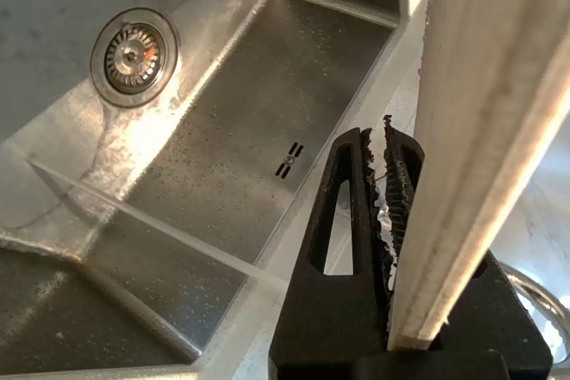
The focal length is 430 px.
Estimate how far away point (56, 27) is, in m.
0.397
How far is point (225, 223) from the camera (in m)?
0.526
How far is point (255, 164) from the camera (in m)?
0.550
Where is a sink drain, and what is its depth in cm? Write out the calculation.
Pixel: (133, 58)
Endpoints: (111, 102), (156, 12)
Span in the image = √((156 − 111)² + (102 − 12)²) = 101 px
Physical span ≈ 11.5 cm
Distance = focal length × physical span / span in the image = 430 × 11.5 / 101 = 49.0 cm
